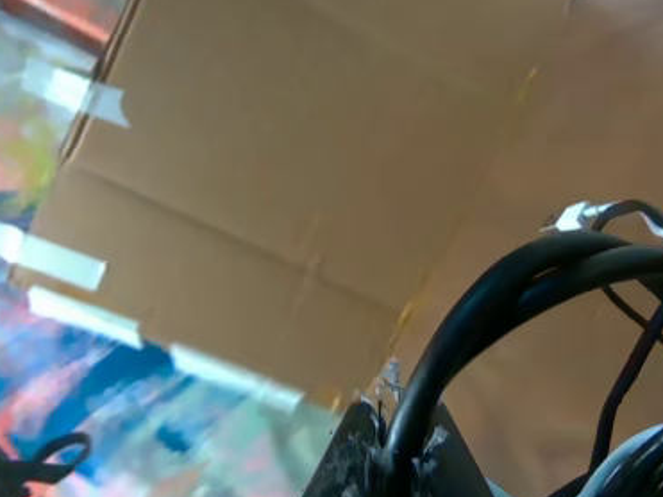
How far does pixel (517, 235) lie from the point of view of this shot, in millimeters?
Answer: about 726 millimeters
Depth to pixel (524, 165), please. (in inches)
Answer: about 31.6 inches
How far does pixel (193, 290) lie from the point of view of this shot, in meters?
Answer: about 0.963 meters
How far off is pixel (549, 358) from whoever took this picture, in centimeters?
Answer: about 54.8 centimeters
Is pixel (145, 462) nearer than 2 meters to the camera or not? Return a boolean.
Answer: true
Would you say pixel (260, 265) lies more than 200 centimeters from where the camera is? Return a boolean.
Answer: false
